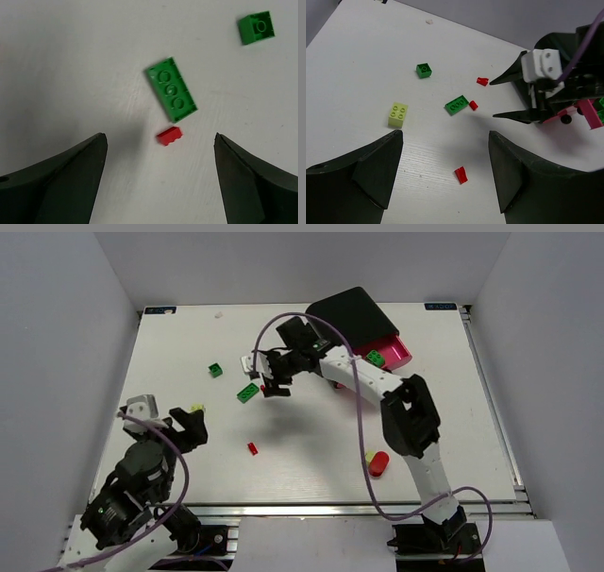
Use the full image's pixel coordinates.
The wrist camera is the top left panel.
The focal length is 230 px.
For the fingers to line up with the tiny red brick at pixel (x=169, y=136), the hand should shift 0.5 centimeters right.
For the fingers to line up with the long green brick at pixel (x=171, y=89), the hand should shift 0.8 centimeters right.
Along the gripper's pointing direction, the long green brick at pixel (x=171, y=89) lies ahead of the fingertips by 9.7 centimeters.
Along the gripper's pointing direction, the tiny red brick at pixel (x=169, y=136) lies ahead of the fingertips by 5.4 centimeters.
